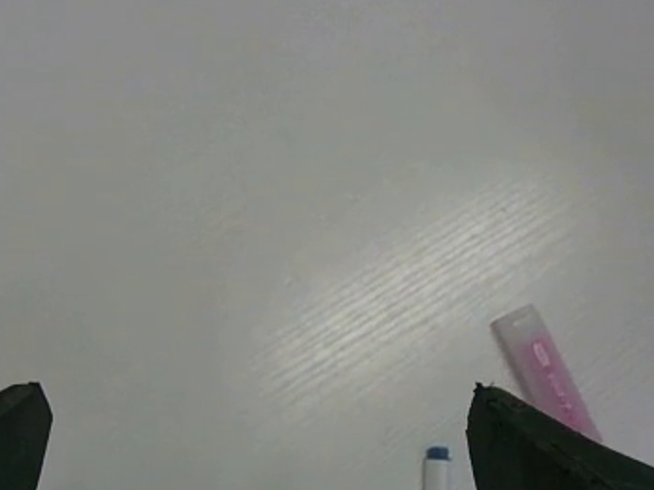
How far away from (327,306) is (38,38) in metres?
0.22

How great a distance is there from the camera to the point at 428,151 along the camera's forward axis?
0.43 metres

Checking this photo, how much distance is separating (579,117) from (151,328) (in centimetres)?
27.6

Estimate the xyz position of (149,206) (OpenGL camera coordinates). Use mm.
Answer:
(-97, 21, -403)

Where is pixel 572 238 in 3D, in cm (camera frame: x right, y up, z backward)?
(13.9, 0.3, -42.9)

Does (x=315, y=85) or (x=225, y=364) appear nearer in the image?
(x=225, y=364)

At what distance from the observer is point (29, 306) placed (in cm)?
38.1

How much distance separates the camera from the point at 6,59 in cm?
41.4

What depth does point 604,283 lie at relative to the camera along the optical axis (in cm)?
42.5

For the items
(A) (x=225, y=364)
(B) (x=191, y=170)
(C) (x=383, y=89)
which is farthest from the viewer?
(C) (x=383, y=89)

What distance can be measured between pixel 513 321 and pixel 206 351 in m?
0.17

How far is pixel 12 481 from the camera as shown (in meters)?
0.13

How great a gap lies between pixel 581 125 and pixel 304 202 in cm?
17.1

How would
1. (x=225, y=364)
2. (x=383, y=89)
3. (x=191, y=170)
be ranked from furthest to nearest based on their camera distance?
(x=383, y=89)
(x=191, y=170)
(x=225, y=364)

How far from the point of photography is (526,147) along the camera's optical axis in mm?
440

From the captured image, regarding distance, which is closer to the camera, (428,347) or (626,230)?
(428,347)

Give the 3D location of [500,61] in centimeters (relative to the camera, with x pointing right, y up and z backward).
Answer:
(10.2, 10.7, -45.2)

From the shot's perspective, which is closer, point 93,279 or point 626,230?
point 93,279

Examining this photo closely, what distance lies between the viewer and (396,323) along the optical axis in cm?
40.4

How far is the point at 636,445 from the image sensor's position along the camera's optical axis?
15.88 inches

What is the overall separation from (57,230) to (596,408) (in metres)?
0.31

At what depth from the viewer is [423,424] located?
0.39 m

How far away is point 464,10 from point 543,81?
0.06 meters
